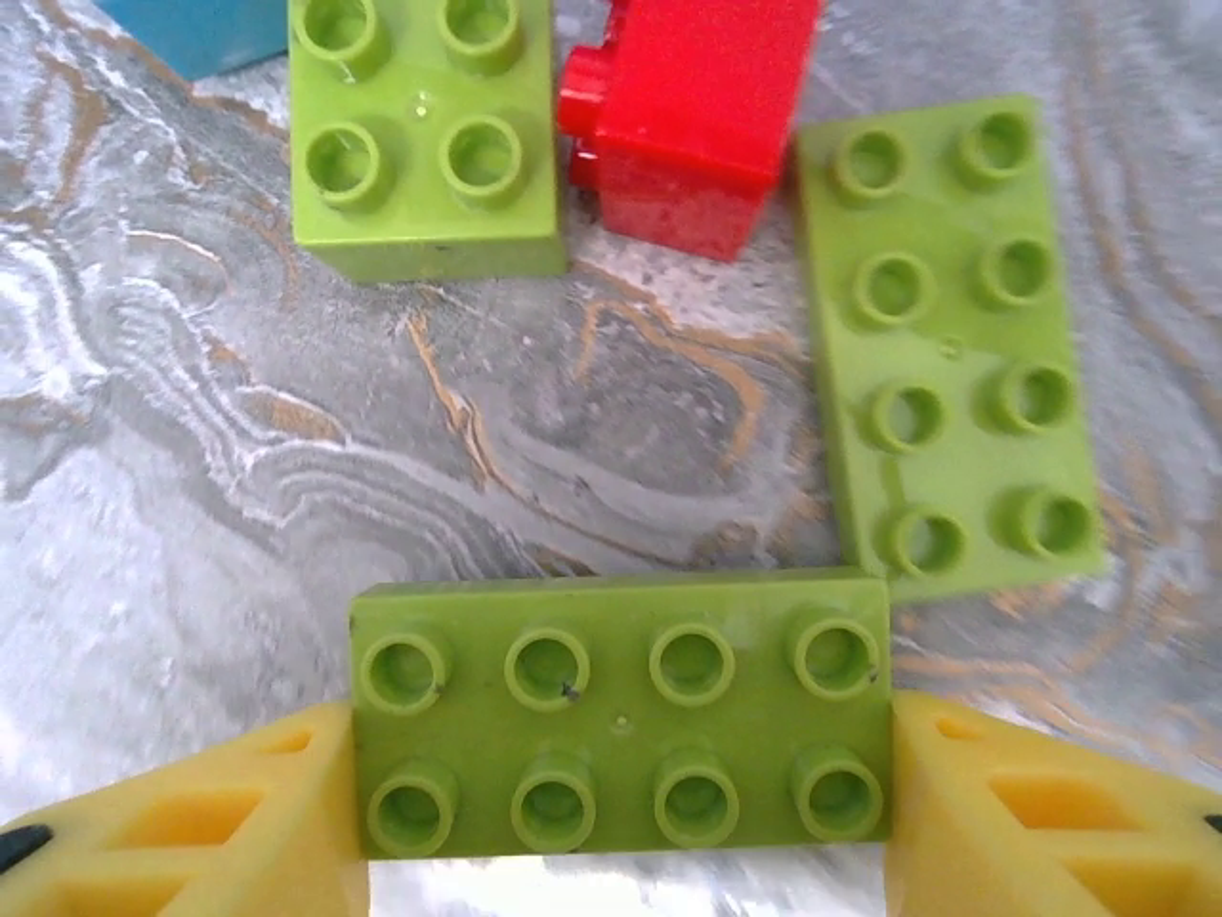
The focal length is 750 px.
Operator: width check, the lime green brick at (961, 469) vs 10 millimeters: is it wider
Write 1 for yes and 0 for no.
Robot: 1
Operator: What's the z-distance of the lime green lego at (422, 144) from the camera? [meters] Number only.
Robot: 0.087
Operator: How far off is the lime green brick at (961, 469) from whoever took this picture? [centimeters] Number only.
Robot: 9.6
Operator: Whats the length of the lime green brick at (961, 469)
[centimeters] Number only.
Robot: 6.3
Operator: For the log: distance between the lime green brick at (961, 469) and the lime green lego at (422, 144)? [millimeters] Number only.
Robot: 78
